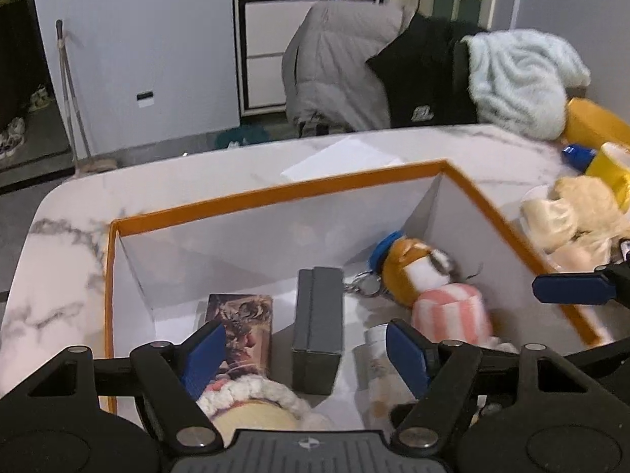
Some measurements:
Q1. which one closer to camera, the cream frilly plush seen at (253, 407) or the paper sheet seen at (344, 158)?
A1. cream frilly plush

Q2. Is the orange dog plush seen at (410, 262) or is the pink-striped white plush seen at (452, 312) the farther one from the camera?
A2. orange dog plush

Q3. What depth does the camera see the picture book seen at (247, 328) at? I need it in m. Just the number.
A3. 0.302

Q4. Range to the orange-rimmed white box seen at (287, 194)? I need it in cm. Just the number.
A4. 29.8

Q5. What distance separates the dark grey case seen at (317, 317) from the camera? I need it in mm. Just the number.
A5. 254

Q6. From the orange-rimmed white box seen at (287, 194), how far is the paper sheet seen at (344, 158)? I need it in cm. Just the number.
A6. 26.0

